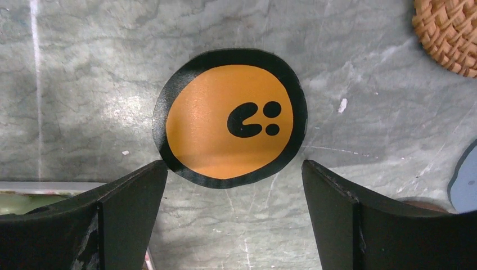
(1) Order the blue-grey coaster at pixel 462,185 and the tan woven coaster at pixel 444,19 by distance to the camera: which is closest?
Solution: the tan woven coaster
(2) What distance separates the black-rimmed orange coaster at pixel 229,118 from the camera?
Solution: 5.3 in
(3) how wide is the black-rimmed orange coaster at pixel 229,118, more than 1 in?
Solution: yes
